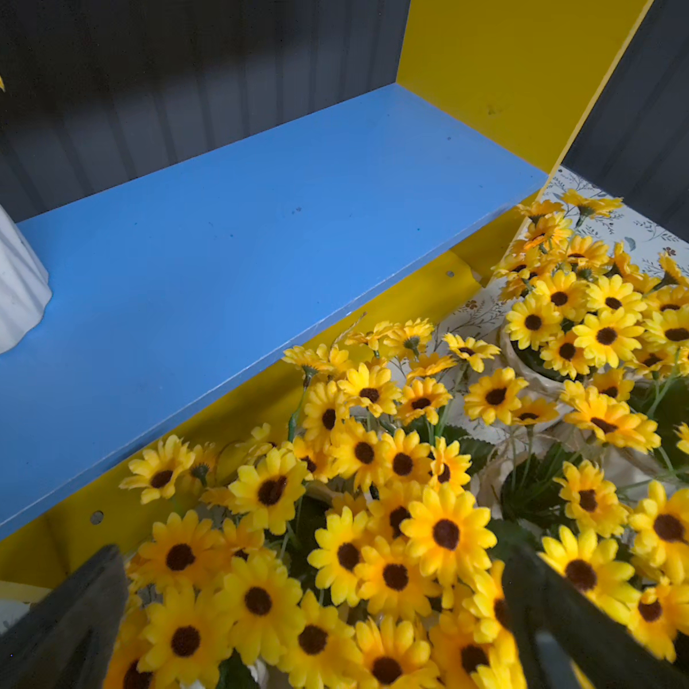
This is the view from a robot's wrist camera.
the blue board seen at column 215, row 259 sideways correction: left by 7.0 cm
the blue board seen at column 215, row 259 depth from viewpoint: 27.7 cm
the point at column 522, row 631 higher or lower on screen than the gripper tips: lower
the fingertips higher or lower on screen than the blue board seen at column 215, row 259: lower
